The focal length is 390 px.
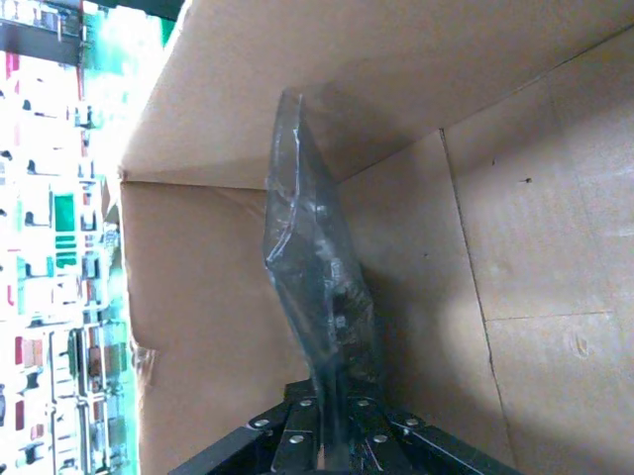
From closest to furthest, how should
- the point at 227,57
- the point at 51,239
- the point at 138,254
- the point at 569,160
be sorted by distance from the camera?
the point at 227,57 < the point at 569,160 < the point at 138,254 < the point at 51,239

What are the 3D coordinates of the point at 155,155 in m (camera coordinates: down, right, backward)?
(-0.043, -0.086, -0.210)

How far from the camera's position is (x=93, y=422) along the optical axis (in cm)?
544.5

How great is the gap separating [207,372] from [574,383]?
192mm

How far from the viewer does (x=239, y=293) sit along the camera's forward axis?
257 mm

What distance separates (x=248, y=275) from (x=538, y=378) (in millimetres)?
177

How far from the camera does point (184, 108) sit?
6.76 inches

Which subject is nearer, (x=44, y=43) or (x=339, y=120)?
(x=339, y=120)

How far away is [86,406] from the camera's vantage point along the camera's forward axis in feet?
17.834

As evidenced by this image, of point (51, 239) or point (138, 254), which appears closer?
point (138, 254)

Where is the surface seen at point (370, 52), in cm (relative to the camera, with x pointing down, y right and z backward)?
(-7.3, 2.3, -15.4)

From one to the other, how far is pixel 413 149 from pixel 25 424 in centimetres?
722.8

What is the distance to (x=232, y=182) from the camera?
10.30 inches

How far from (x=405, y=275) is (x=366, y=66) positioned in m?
0.140

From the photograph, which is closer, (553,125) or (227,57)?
(227,57)

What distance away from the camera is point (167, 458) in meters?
0.208

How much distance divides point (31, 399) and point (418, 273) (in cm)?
711.5

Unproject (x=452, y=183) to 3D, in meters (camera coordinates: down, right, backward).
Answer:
(-0.030, 0.080, -0.227)

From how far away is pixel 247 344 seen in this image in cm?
25.1

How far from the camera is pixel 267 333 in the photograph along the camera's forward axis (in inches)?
10.33

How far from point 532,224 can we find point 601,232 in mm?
29

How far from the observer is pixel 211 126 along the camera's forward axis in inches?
7.43

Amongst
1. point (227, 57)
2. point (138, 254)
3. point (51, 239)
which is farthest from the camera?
point (51, 239)
